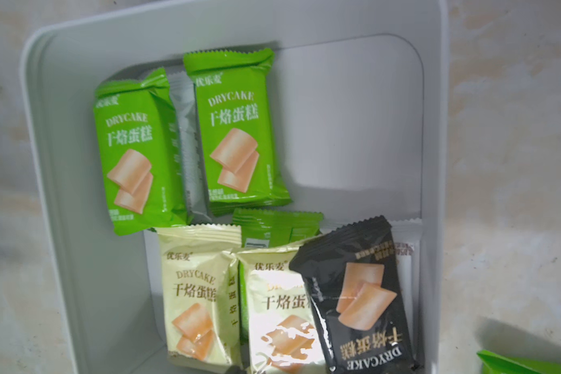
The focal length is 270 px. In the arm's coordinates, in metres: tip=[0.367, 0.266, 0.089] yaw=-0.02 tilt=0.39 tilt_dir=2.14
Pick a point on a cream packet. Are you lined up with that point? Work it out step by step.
Cream packet: pixel (285, 314)
Where the gripper would land: (337, 313)
Gap right in the picture ≈ -0.027 m
Gap up in the picture ≈ -0.006 m
Picture right, in the arm's axes = (cos(yaw), sin(yaw)) = (cos(-0.02), sin(-0.02)) = (1.000, -0.020)
Picture up, in the arm's axes = (-sin(yaw), cos(yaw)) = (0.020, 1.000)
Move = gap right × picture right + gap up × picture up = -0.027 × (1.000, -0.020) + (-0.006) × (0.020, 1.000) = (-0.027, -0.005) m
Target = tip + move = (0.367, 0.266) + (-0.027, -0.005) = (0.340, 0.261) m
Distance to move = √((-0.027)² + (-0.005)²) = 0.027 m
Lined up (within 0.02 m)? 0.027 ≥ 0.02, so no
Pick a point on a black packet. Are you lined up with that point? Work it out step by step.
Black packet: pixel (361, 293)
Where the gripper would land: (337, 313)
Gap right in the picture ≈ 0.011 m
Gap up in the picture ≈ 0.009 m
Picture right, in the arm's axes = (cos(yaw), sin(yaw)) = (cos(-0.02), sin(-0.02)) = (1.000, -0.020)
Picture up, in the arm's axes = (-sin(yaw), cos(yaw)) = (0.020, 1.000)
Move = gap right × picture right + gap up × picture up = 0.011 × (1.000, -0.020) + 0.009 × (0.020, 1.000) = (0.011, 0.009) m
Target = tip + move = (0.367, 0.266) + (0.011, 0.009) = (0.378, 0.275) m
Distance to move = √(0.011² + 0.009²) = 0.014 m
Lined up (within 0.02 m)? 0.014 < 0.02, so yes
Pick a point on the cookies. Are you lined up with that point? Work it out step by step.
Cookies: pixel (231, 127)
Where the gripper would land: (337, 313)
Gap right in the picture ≈ -0.061 m
Gap up in the picture ≈ 0.084 m
Picture right, in the arm's axes = (cos(yaw), sin(yaw)) = (cos(-0.02), sin(-0.02)) = (1.000, -0.020)
Picture up, in the arm's axes = (-sin(yaw), cos(yaw)) = (0.020, 1.000)
Move = gap right × picture right + gap up × picture up = -0.061 × (1.000, -0.020) + 0.084 × (0.020, 1.000) = (-0.059, 0.085) m
Target = tip + move = (0.367, 0.266) + (-0.059, 0.085) = (0.308, 0.351) m
Distance to move = √((-0.059)² + 0.085²) = 0.103 m
Lined up (within 0.02 m)? 0.103 ≥ 0.02, so no
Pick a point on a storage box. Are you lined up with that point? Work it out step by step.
Storage box: pixel (59, 211)
Where the gripper would land: (337, 313)
Gap right in the picture ≈ -0.141 m
Gap up in the picture ≈ 0.043 m
Picture right, in the arm's axes = (cos(yaw), sin(yaw)) = (cos(-0.02), sin(-0.02)) = (1.000, -0.020)
Picture up, in the arm's axes = (-sin(yaw), cos(yaw)) = (0.020, 1.000)
Move = gap right × picture right + gap up × picture up = -0.141 × (1.000, -0.020) + 0.043 × (0.020, 1.000) = (-0.140, 0.046) m
Target = tip + move = (0.367, 0.266) + (-0.140, 0.046) = (0.227, 0.312) m
Distance to move = √((-0.140)² + 0.046²) = 0.147 m
Lined up (within 0.02 m)? 0.147 ≥ 0.02, so no
